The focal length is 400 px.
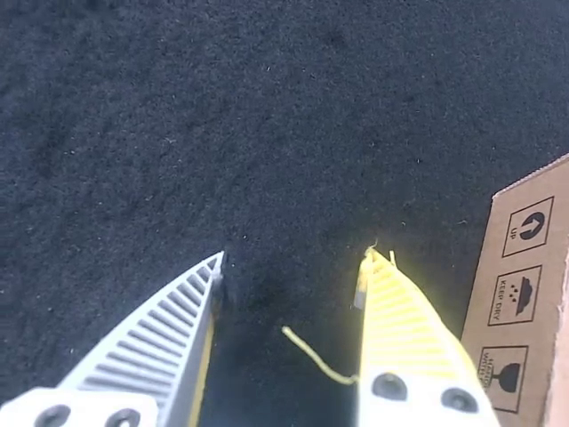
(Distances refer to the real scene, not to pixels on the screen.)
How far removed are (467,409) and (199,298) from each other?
0.07 m

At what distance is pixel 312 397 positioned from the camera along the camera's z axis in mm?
152

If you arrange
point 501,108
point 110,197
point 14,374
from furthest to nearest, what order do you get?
point 501,108, point 110,197, point 14,374

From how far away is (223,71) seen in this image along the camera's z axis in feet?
0.65

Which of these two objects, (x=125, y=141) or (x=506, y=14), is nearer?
(x=125, y=141)

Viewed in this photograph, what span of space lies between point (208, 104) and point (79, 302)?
0.10 m

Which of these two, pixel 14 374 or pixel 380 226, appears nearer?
pixel 14 374

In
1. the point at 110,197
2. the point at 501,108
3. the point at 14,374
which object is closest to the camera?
the point at 14,374

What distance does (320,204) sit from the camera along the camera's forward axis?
0.594 ft

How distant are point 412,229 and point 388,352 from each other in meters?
0.10

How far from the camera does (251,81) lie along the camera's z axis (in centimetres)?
19.8

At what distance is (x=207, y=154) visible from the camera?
18.0 centimetres

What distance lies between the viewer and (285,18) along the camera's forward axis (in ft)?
0.71

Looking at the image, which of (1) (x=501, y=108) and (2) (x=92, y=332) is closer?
(2) (x=92, y=332)

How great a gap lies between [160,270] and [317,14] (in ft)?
0.53

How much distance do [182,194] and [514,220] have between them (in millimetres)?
141

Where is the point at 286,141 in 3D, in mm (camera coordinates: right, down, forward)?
(6, -31, 189)

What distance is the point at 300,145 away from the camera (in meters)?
0.19

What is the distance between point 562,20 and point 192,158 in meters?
0.26

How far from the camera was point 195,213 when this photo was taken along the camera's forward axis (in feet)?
0.55

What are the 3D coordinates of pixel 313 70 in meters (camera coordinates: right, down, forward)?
(0.020, -0.071, 0.208)

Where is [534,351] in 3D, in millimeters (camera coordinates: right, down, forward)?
(83, 46, 129)

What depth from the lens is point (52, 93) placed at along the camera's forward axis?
0.18 metres
